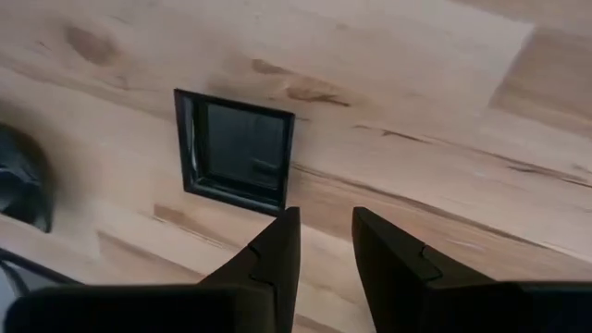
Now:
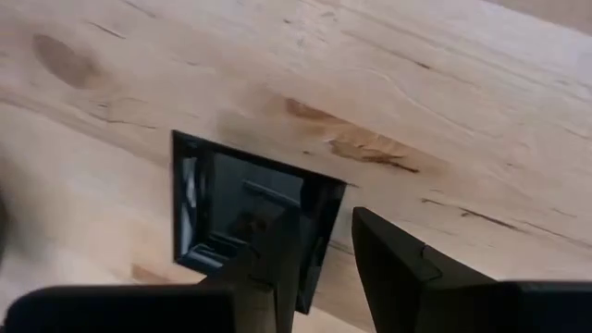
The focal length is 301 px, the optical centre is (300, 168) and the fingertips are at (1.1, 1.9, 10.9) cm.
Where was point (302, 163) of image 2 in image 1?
[268, 105]
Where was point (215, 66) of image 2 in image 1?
[201, 39]
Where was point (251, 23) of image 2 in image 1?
[223, 6]
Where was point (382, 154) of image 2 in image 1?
[323, 95]
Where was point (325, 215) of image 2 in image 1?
[286, 143]
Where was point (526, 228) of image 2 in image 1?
[427, 140]
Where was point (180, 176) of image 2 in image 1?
[183, 125]
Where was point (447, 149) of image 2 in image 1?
[366, 86]
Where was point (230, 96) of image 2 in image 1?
[213, 61]
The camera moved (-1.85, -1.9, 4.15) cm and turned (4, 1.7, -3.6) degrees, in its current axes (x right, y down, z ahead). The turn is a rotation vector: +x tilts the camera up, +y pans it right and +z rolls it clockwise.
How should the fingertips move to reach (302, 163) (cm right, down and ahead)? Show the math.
Match in image 1: (268, 105)
Lens distortion: small
Corrected for the turn = (268, 105) rotated by (-4, -1.7, 3.6) degrees = (263, 124)
Parallax in x = 263 - 302 = -39 px
Pixels from centre = 263 - 300 = -37 px
Depth = (focal length * move right - pixels from centre * move ahead) / parallax = (301 * (-1.85) - (-37) * 4.15) / (-39) = (-556.85 - (-153.55)) / (-39) = -403.3 / (-39) = 10.3 cm
Right of the camera = (x - centre x) * depth / focal length = (302 - 300) * 10.3 / 301 = 0.1 cm
Down from the camera = (y - centre y) * depth / focal length = (163 - 168) * 10.3 / 301 = -0.2 cm
From the fingertips = (right, down, depth) - fingertips = (0.1, -0.2, 10.3) - (1.1, 1.9, 10.9) = (-1.0, -2.1, -0.6) cm
If I closed now, would that point be between the fingertips? no
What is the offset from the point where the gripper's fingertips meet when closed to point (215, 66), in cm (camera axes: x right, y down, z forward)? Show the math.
Match in image 1: (201, 39)
Lens distortion: small, but there's too little parallax to triangulate reliably
Depth by eye ≈ 10.4 cm
Right of the camera = (x - centre x) * depth / focal length = (215 - 300) * 10.4 / 301 = -2.9 cm
Down from the camera = (y - centre y) * depth / focal length = (66 - 168) * 10.4 / 301 = -3.5 cm
From the fingertips = (right, down, depth) - fingertips = (-2.9, -3.5, 10.4) - (1.1, 1.9, 10.9) = (-4.0, -5.4, -0.5) cm
If I closed now, would that point be between the fingertips? no
